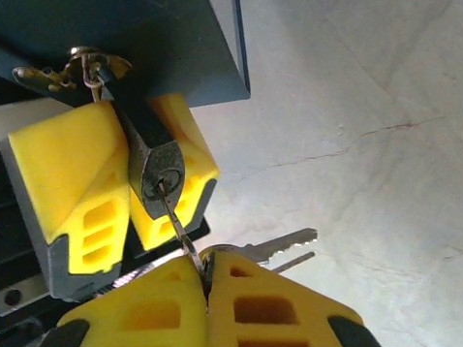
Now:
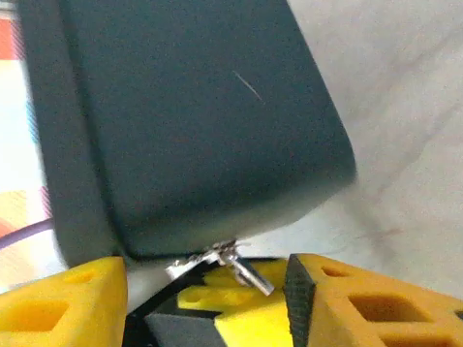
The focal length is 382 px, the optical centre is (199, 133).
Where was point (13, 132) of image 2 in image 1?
hidden
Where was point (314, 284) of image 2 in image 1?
on the gripper
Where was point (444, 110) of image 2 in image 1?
out of view
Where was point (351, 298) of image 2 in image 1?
on the gripper
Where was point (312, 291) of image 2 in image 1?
on the gripper
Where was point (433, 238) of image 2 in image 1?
[458, 132]
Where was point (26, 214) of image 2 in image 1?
hidden
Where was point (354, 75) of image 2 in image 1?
out of view
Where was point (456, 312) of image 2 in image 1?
on the gripper
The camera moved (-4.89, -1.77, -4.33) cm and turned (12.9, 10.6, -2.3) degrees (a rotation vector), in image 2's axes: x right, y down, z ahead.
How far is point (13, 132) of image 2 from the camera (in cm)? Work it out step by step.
In image 1: hidden, so can't triangulate
Depth by eye ≈ 75.0 cm
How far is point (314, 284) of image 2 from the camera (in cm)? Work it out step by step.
In image 1: it moves with the camera, so can't triangulate
Depth by eye ≈ 7.3 cm
